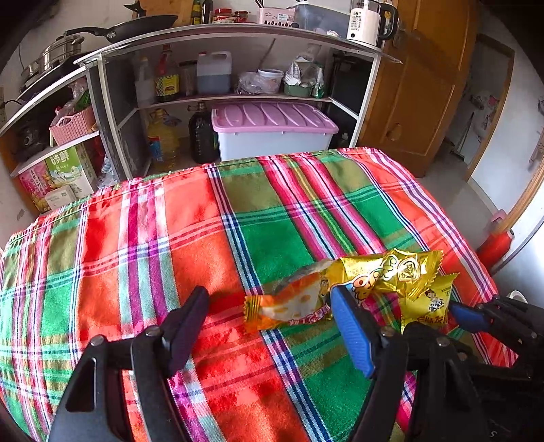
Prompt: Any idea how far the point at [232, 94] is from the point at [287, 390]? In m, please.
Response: Close to 1.028 metres.

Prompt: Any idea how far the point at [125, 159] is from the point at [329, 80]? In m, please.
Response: Close to 1.075 metres.

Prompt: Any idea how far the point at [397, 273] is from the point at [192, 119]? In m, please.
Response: Close to 1.080 metres.

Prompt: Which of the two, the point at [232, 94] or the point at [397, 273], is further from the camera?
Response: Looks like the point at [232, 94].

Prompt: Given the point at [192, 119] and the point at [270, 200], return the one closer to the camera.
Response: Looks like the point at [270, 200].

